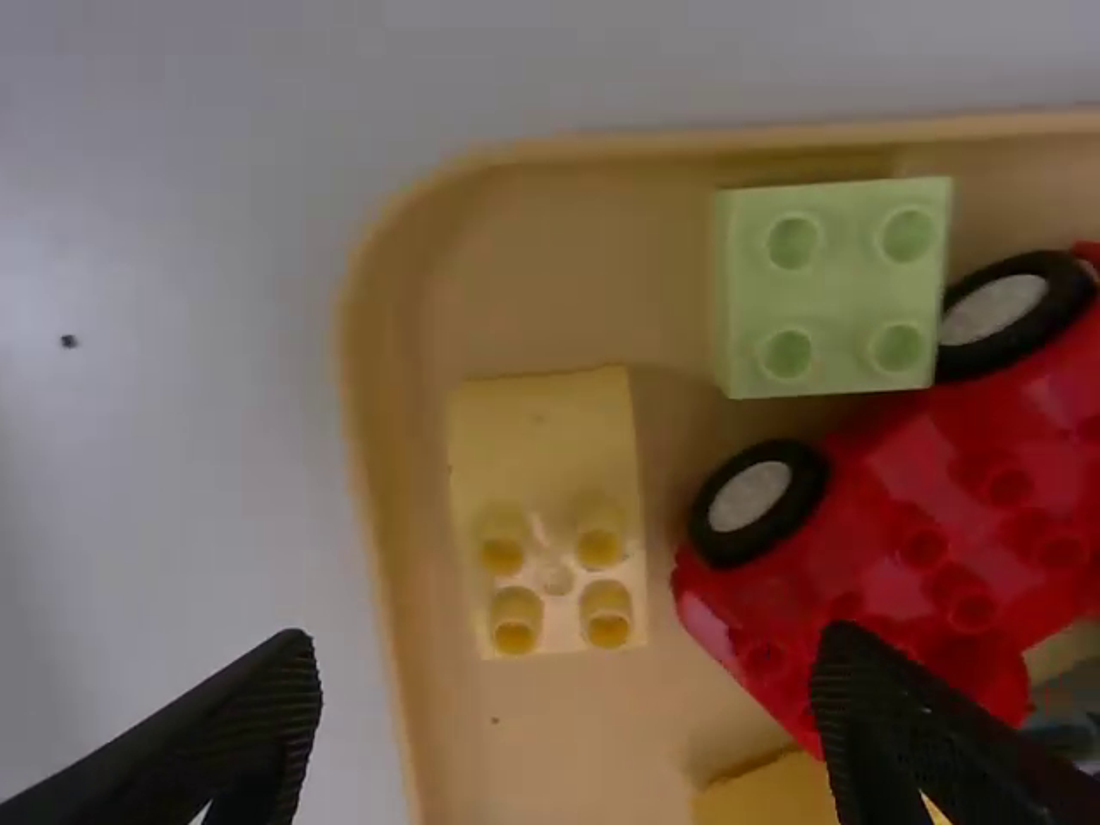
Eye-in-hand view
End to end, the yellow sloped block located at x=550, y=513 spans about 49 millimetres.
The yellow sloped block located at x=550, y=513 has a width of 32 millimetres.
